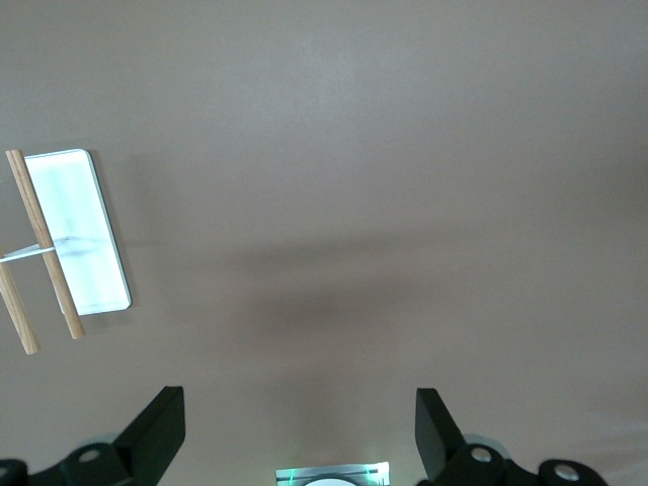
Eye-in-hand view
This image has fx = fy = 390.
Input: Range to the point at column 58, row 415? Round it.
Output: Roughly 0.65 m.
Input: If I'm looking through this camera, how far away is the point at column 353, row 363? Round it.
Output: Roughly 0.62 m.
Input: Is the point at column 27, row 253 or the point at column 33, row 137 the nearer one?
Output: The point at column 27, row 253.
